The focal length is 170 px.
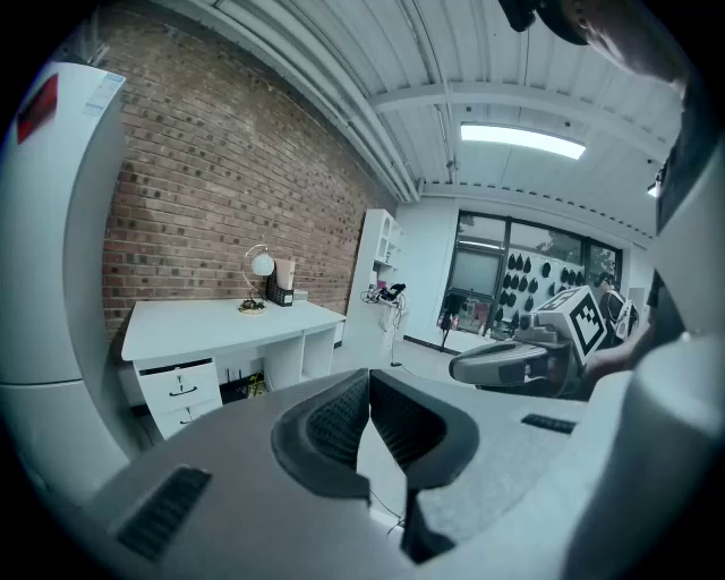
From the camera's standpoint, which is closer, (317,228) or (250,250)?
(250,250)

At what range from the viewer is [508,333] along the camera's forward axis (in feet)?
8.086

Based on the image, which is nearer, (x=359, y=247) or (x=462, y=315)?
(x=359, y=247)

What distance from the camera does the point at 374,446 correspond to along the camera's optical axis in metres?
0.904

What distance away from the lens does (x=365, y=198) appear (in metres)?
2.112

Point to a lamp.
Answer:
[261,270]

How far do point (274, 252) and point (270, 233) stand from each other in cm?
14.7

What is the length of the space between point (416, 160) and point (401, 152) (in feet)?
0.882

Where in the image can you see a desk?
[205,325]

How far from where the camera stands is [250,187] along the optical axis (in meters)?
0.936

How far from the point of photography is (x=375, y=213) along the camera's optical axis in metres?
2.049

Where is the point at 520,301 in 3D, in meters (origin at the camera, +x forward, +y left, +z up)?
(2.378, -2.751, -0.242)

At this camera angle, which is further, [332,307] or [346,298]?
[346,298]

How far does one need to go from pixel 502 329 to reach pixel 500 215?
2028mm

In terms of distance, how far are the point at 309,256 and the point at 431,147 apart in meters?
2.107

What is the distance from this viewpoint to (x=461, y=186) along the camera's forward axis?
95.76 inches

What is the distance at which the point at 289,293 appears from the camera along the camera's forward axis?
3.826ft

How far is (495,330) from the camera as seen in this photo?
2.556 m

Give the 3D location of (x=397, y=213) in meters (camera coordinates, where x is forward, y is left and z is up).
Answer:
(3.025, -0.620, 1.406)
